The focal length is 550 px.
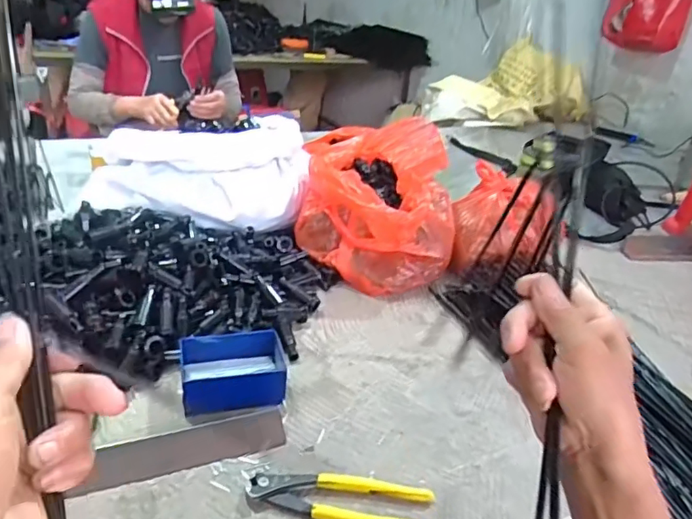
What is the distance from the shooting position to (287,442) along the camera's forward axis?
553 mm

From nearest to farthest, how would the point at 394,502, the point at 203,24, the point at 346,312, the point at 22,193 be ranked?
1. the point at 394,502
2. the point at 346,312
3. the point at 22,193
4. the point at 203,24

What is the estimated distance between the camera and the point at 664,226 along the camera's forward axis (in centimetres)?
129.3

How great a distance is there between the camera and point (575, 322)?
0.325 m

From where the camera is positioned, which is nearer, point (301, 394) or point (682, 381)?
point (301, 394)

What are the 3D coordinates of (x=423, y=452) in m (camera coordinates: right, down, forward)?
(0.080, 0.200, 0.565)

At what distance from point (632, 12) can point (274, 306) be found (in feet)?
6.833

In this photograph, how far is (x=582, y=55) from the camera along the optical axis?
2.535 meters

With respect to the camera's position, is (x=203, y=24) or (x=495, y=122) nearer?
(x=203, y=24)

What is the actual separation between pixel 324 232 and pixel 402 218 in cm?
13.5

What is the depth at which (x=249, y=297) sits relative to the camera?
0.770 meters

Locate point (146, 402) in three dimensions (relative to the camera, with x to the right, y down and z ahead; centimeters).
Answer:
(-21.5, 15.4, 58.9)

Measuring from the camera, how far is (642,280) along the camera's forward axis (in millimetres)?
1017

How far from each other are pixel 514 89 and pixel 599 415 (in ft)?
7.751

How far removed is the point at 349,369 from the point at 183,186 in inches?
16.18

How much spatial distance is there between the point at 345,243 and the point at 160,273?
0.288 m

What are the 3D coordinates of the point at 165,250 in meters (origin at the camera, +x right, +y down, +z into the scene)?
(-0.251, -0.013, 0.756)

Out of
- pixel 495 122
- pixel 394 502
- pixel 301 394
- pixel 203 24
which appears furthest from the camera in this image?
pixel 495 122

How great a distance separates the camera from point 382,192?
975 millimetres

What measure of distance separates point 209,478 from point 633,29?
2302 mm

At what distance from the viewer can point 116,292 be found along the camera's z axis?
681 millimetres

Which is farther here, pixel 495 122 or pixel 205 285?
pixel 495 122

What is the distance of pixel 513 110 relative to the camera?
2.091 m
